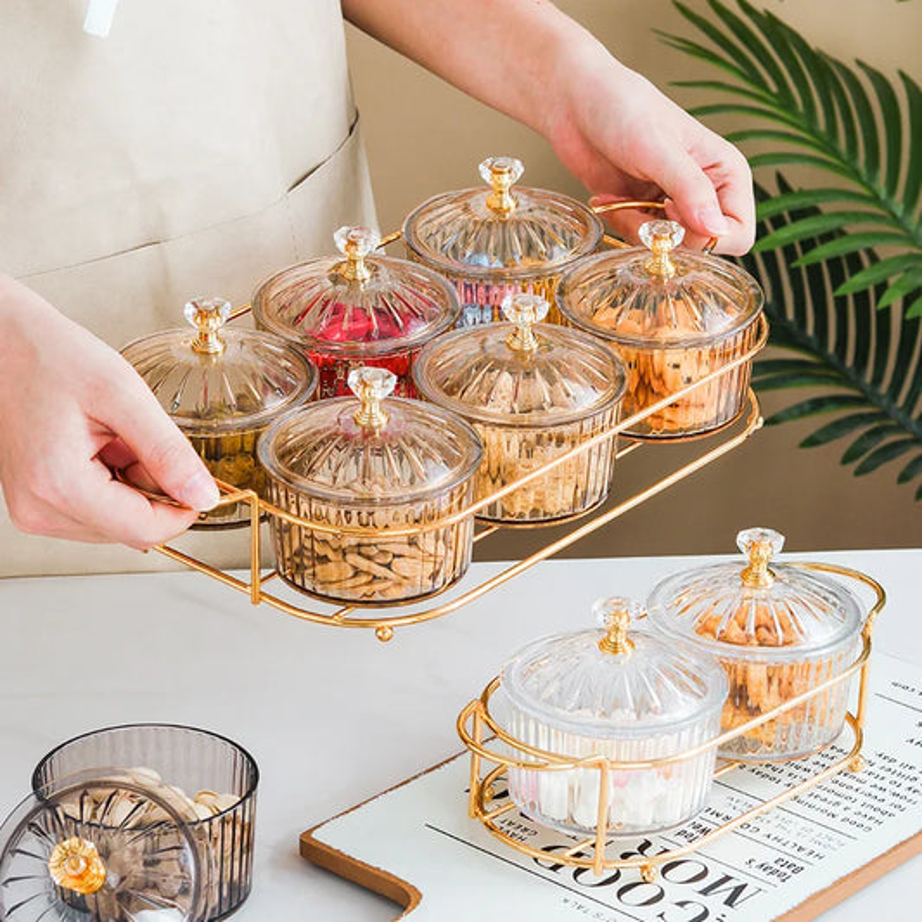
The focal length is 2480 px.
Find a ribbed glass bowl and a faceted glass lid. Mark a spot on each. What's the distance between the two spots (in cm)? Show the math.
Ribbed glass bowl: pixel (184, 774), depth: about 119.3 cm
Faceted glass lid: pixel (614, 678), depth: about 115.0 cm
Gap in the image plane: about 21.0 cm
Depth gap = 119.3 - 115.0 = 4.3 cm
Straight-line distance = sqrt(gap in the image plane^2 + depth gap^2) = sqrt(21.0^2 + 4.3^2) = 21.4 cm
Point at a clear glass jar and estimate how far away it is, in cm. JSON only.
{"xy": [371, 493], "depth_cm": 108.3}
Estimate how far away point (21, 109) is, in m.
1.383
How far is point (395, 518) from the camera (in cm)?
109.0
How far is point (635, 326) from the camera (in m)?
1.260
